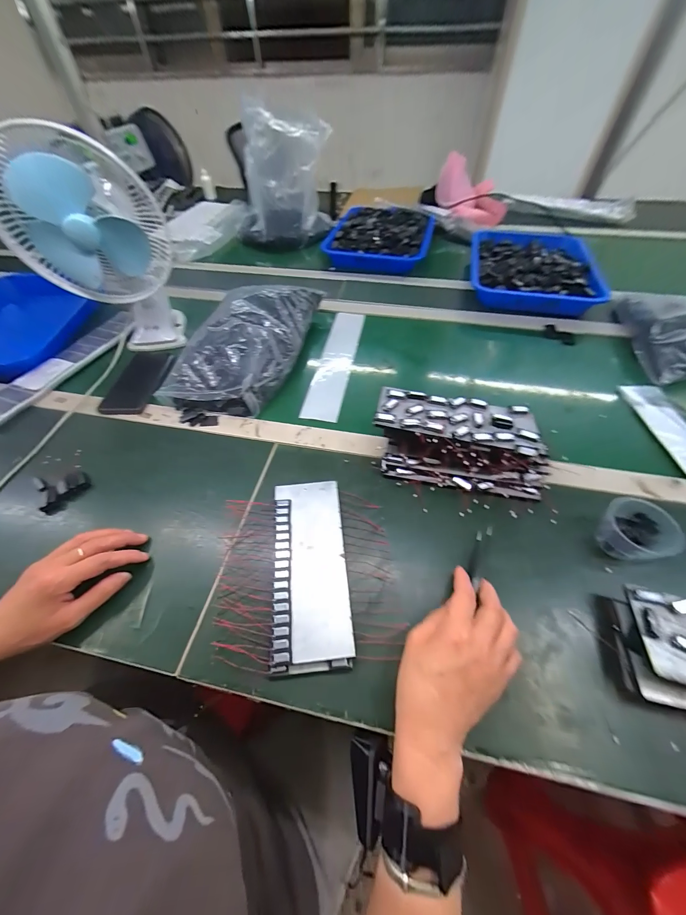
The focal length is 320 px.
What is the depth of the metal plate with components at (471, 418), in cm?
40.7
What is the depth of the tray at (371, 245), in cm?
86.3
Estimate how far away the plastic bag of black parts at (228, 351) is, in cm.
57.8
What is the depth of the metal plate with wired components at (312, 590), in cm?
36.3
